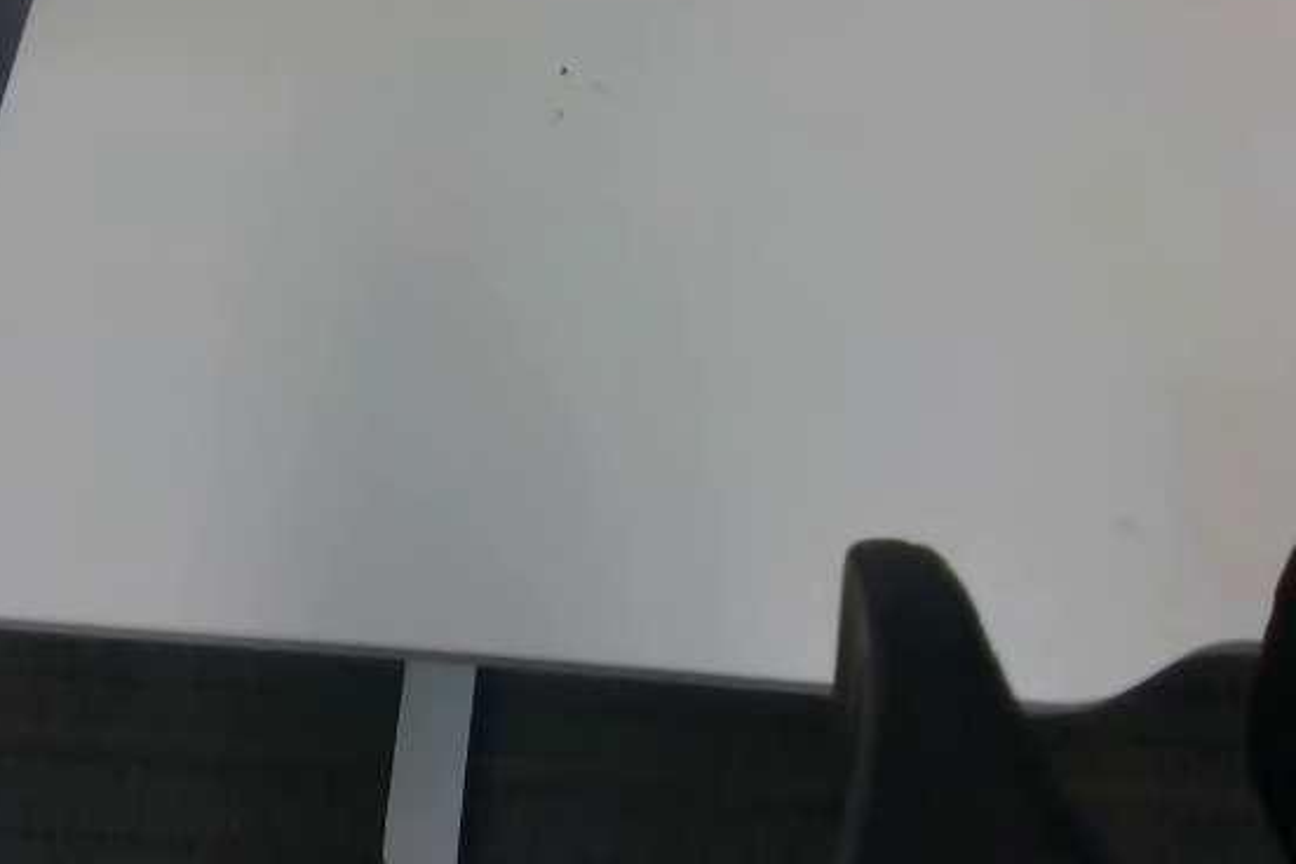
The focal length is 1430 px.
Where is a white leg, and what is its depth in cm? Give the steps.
Location: (428, 783)
Opposite edges: (392, 760), (466, 768)
Size in pixels = sqrt((466 - 392)**2 + (768 - 760)**2) = 74 px
Actual size ~ 6.2 cm
Depth = focal length * actual size / size in pixels = 1430 * 6.2 / 74 = 119.8 cm
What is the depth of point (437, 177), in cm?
54.4
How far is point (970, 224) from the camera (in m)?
0.537
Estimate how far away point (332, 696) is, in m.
1.233
